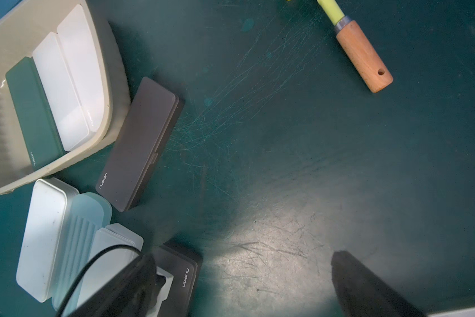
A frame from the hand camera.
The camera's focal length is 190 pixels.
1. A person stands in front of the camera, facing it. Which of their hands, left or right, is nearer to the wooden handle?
left
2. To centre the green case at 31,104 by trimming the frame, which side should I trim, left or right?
right
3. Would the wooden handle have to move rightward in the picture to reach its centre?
no
